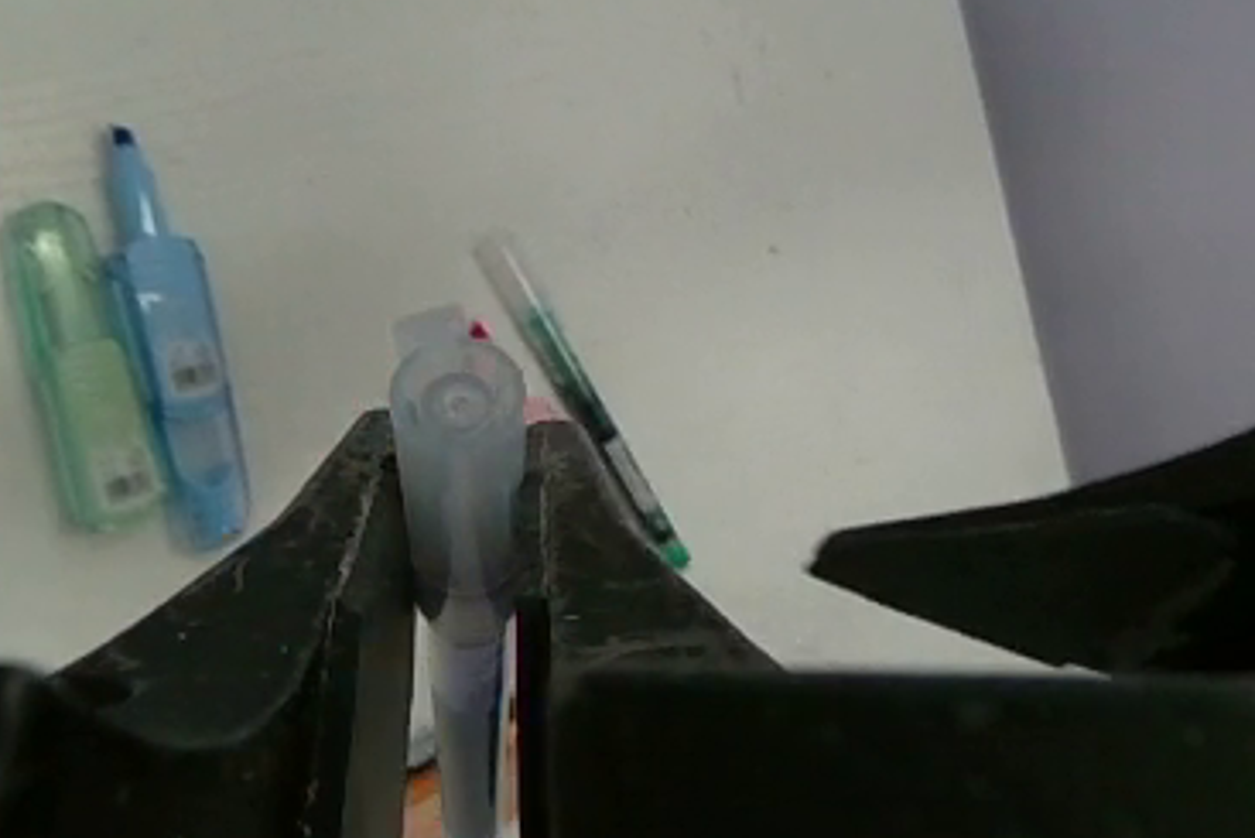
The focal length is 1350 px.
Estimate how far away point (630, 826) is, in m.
0.032
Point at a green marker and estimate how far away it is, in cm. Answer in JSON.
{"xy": [518, 285], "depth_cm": 45.2}
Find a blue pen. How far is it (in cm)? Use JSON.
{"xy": [165, 312], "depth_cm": 35.8}
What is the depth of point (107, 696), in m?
0.073
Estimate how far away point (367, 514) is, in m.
0.111
